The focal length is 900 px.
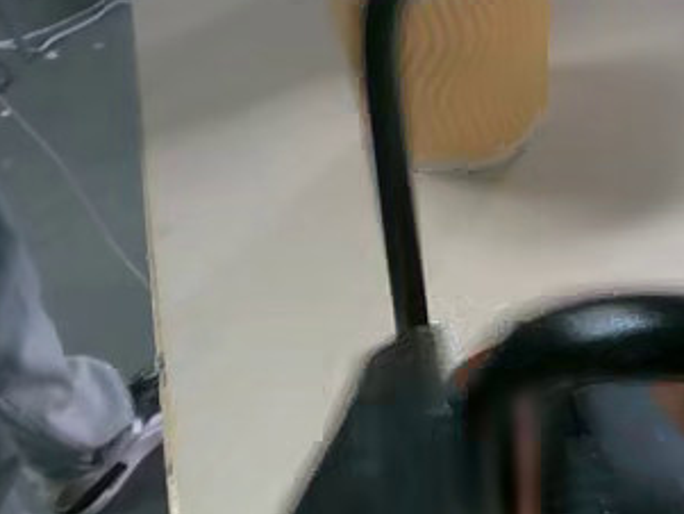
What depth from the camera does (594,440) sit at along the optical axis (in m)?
0.07

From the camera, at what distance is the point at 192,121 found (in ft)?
1.11

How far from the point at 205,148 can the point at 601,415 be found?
0.26 meters

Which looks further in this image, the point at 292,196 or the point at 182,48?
the point at 182,48

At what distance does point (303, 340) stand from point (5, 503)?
659 millimetres

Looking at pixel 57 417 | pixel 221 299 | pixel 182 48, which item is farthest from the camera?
pixel 57 417

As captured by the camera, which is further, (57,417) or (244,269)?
(57,417)

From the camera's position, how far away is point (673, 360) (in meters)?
0.07

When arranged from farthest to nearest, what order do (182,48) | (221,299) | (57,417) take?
(57,417) > (182,48) > (221,299)

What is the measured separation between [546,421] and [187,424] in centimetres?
17.5

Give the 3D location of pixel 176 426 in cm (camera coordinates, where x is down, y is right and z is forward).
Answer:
(4.5, -4.3, 23.9)

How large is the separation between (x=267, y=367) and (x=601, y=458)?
0.18 meters

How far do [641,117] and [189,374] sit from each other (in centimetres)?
15.6

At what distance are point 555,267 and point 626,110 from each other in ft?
0.22

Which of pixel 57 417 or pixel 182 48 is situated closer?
pixel 182 48

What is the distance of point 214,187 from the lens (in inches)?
12.03

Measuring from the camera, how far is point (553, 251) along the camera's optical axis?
0.25 metres

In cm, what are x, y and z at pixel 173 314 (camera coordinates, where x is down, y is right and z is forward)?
(1.7, -4.9, 26.8)

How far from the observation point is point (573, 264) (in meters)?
0.24

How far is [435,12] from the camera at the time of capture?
0.23 metres

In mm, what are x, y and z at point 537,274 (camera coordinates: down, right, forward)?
(5, 54, 243)

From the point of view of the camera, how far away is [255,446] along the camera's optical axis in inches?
8.96

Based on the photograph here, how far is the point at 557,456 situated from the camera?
7.3 centimetres
